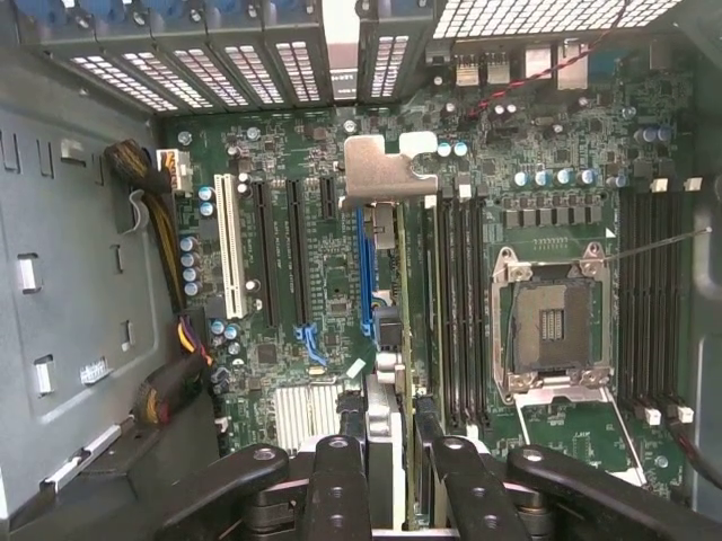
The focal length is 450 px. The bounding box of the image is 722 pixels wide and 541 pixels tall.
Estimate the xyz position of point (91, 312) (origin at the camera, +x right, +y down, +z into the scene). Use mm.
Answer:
(-118, 16, 194)

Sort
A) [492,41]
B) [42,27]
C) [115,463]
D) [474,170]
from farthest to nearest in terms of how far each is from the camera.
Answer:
1. [474,170]
2. [492,41]
3. [115,463]
4. [42,27]

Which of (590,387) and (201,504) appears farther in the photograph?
(590,387)

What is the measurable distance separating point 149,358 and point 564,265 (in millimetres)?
252

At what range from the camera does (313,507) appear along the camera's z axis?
0.079 meters

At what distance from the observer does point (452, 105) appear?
25.6cm

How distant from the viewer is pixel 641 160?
10.70 inches

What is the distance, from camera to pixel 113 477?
16.9 centimetres

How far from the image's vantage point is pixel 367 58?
193 mm

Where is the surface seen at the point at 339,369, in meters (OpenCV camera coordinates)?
(-0.013, 0.059, 0.284)

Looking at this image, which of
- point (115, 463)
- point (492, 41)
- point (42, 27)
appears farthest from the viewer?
point (492, 41)

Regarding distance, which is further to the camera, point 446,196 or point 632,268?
point 632,268

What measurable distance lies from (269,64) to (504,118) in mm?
146

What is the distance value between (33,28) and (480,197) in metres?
0.215

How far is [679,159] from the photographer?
0.892 ft

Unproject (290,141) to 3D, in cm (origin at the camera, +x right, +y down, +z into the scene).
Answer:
(-4.2, -8.2, 26.9)

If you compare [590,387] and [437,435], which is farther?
[590,387]

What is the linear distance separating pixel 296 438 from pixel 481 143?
0.715 ft

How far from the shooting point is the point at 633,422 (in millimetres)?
292

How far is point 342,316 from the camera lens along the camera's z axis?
280 mm

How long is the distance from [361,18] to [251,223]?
0.476 feet

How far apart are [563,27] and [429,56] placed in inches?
2.69

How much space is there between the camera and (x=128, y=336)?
223mm
